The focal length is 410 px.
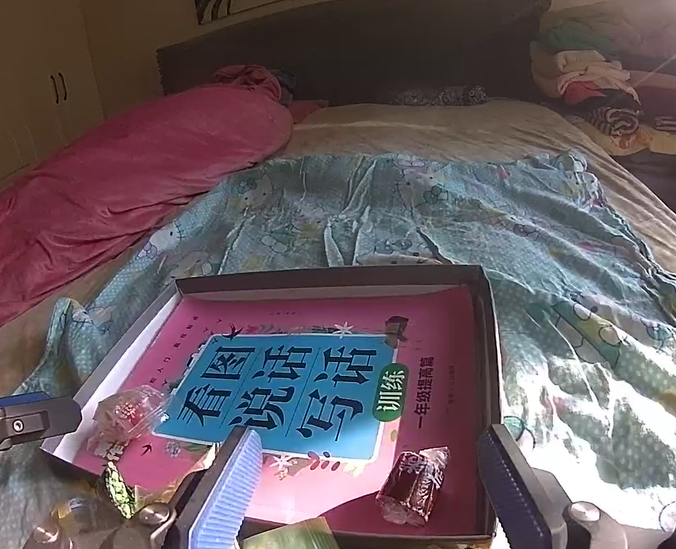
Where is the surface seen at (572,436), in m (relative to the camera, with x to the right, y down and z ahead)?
(0.138, 0.092, 0.195)

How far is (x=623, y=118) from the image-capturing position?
1.143 meters

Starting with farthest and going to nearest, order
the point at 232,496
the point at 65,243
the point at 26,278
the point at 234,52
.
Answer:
the point at 234,52 > the point at 65,243 > the point at 26,278 > the point at 232,496

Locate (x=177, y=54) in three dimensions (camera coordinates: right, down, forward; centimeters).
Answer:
(-102.3, -140.4, 213.9)

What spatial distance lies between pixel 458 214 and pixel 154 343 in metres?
0.395

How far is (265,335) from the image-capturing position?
33.8cm

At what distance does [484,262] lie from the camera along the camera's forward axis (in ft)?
1.286

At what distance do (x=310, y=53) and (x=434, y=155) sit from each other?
154.7cm

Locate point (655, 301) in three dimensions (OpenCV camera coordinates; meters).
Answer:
(0.281, 0.014, 0.279)

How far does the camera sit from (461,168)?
0.612m

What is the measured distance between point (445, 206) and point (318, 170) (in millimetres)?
232

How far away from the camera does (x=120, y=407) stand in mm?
234

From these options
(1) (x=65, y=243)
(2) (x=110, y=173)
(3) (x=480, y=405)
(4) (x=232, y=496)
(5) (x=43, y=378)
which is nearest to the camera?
(4) (x=232, y=496)

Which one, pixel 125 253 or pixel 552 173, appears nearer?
pixel 552 173

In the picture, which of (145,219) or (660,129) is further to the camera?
(660,129)

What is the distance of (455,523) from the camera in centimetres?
16.2

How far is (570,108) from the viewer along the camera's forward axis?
4.286 feet

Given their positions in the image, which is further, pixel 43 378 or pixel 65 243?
pixel 65 243

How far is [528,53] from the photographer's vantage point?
1598mm

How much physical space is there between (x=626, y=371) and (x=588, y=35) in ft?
5.472

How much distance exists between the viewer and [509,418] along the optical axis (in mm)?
219

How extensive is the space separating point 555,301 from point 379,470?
0.196 metres

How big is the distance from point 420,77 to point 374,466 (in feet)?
6.486
